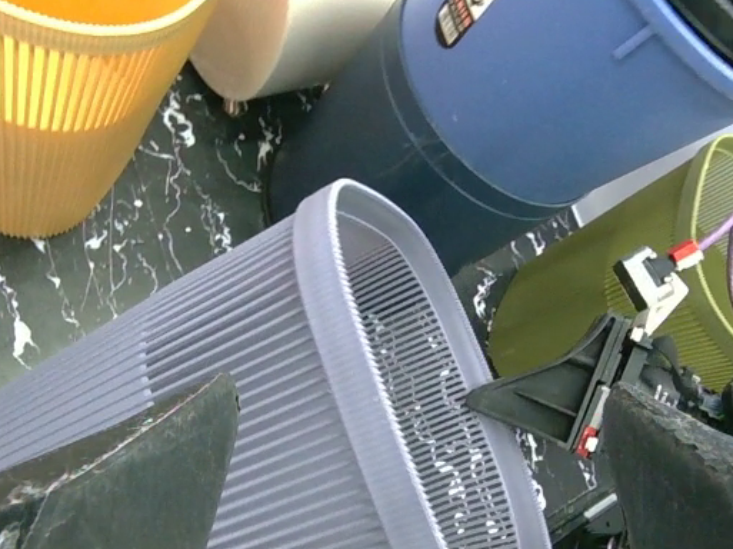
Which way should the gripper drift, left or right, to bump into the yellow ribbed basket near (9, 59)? Left
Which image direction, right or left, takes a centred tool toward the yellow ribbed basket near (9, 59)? Left
